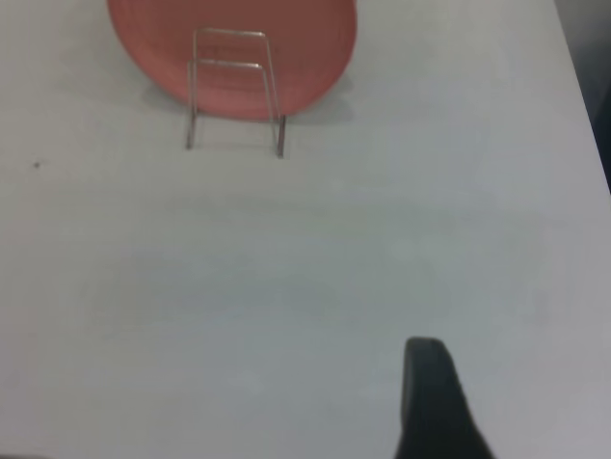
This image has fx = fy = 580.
depth at the surface at (532,410) ... 44 centimeters.
farther one between the surface at (208,381) and the surface at (447,151) ... The surface at (447,151).
depth of the surface at (234,334) ... 46 centimeters.
proximity winner the surface at (178,100) vs the surface at (385,435) ... The surface at (385,435).
measured distance the surface at (208,381) to the surface at (178,100) ... 28 centimeters.
the surface at (299,127) z-depth ... 57 centimeters.
true distance the surface at (532,410) to the surface at (234,334) ... 23 centimeters.
